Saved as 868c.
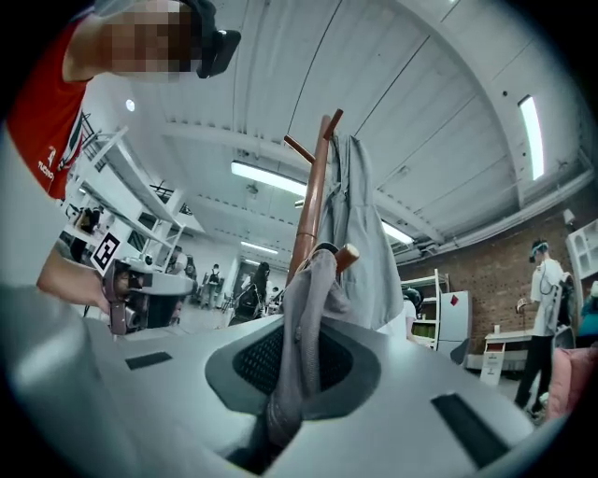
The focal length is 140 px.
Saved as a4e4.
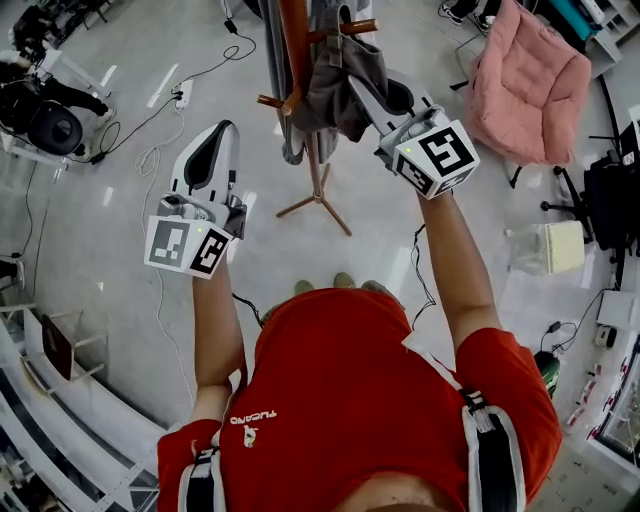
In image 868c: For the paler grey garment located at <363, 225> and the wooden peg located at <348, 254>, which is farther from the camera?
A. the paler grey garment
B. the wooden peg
A

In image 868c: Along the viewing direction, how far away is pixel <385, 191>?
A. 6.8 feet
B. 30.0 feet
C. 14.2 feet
A

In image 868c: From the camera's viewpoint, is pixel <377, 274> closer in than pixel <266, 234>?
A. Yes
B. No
A

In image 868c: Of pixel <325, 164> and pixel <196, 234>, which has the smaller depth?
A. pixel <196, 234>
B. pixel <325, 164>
B

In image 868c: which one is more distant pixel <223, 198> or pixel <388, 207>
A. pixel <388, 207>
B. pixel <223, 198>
B

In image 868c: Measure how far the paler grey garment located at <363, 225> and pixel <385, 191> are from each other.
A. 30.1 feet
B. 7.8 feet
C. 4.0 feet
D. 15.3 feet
B

